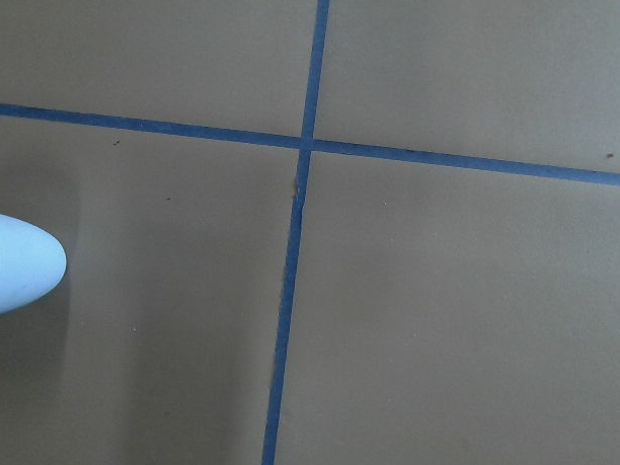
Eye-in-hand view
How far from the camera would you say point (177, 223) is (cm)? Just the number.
39.5
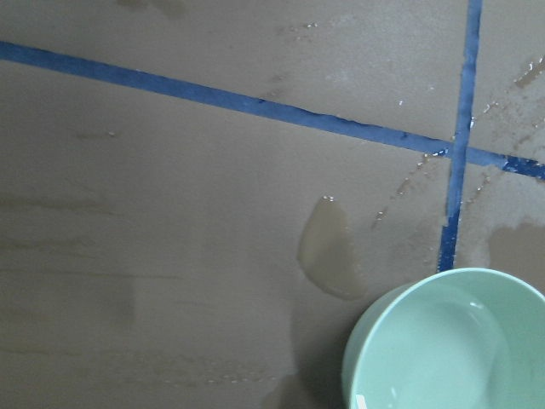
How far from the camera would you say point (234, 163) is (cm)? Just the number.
21.8
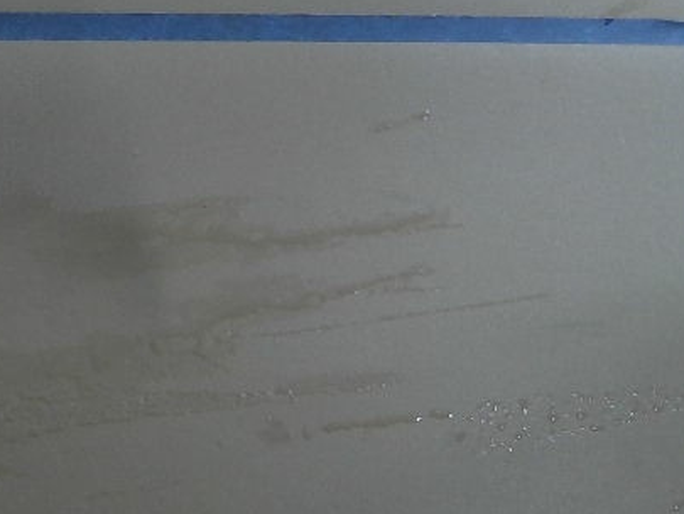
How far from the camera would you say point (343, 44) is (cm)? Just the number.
29.3
